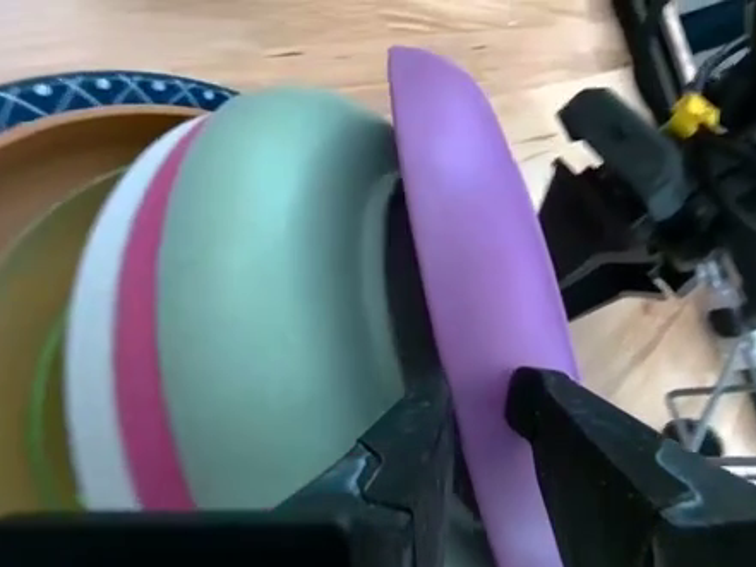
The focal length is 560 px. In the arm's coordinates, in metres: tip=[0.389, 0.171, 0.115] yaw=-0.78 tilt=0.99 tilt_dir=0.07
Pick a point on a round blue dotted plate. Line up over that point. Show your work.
Round blue dotted plate: pixel (14, 103)
Where the gripper would land: (473, 398)
Error right in the picture ≈ -0.078 m
Error up in the picture ≈ 0.077 m
Picture right, in the arm's axes = (cos(yaw), sin(yaw)) = (cos(-0.78), sin(-0.78)) = (0.711, -0.703)
Picture up, in the arm's axes = (-sin(yaw), cos(yaw)) = (0.703, 0.711)
Move = error right × picture right + error up × picture up = -0.078 × (0.711, -0.703) + 0.077 × (0.703, 0.711) = (-0.001, 0.110) m
New position = tip + move = (0.389, 0.171) + (-0.001, 0.110) = (0.388, 0.281) m
Length of the move = √((-0.001)² + 0.110²) = 0.110 m
Lined up before moving (within 0.02 m)? 0.110 ≥ 0.02, so no
